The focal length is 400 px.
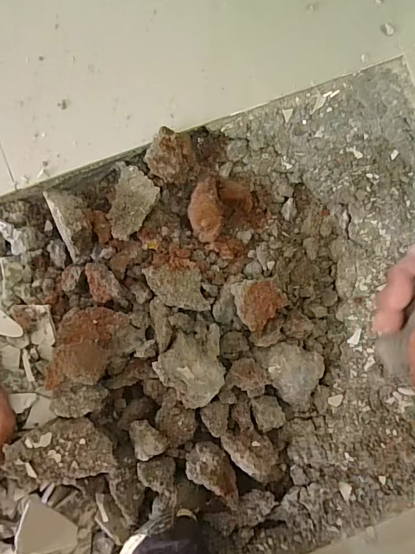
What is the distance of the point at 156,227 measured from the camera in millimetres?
557

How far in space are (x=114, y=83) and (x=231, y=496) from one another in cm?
58.6

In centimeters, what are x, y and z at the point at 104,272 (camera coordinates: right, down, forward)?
(-13.7, -0.6, 52.9)

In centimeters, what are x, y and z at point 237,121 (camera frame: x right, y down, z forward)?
(4.4, -22.6, 58.1)

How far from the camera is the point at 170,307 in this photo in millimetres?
539

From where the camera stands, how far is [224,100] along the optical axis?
0.573 metres

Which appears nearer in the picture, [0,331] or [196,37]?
[0,331]

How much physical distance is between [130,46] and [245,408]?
536mm

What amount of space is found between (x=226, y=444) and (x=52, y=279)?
332mm

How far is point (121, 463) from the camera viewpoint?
0.505 metres

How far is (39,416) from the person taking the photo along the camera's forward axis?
49.7cm

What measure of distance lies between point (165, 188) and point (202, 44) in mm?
214

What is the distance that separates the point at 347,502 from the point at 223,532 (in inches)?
6.77

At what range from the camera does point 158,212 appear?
1.868 ft

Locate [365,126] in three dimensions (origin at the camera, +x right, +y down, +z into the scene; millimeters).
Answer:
(233, -223, 589)

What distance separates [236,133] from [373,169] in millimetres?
209

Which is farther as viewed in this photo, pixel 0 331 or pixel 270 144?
pixel 270 144

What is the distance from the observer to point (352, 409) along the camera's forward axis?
21.89 inches

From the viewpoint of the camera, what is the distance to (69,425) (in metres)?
0.472

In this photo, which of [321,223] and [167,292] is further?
[321,223]

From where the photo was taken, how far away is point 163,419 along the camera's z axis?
1.686 ft
